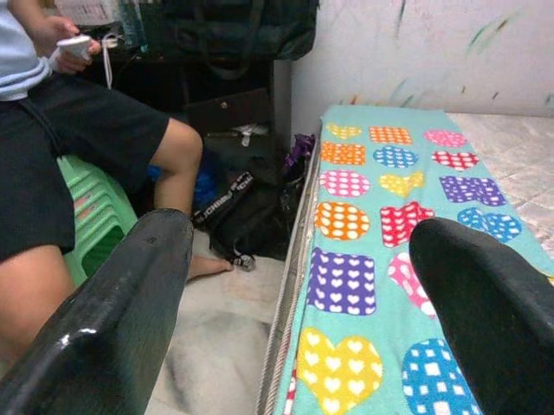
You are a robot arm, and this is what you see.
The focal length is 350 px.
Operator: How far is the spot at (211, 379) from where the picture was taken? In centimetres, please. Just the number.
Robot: 90.3
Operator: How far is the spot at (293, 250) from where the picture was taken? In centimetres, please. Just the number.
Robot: 73.5
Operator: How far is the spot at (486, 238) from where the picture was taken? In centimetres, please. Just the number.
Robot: 8.1
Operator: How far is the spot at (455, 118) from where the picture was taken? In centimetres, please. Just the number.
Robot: 129.3
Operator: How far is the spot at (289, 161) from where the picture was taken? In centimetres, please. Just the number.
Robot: 129.1
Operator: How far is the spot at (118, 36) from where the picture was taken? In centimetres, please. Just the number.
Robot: 116.7
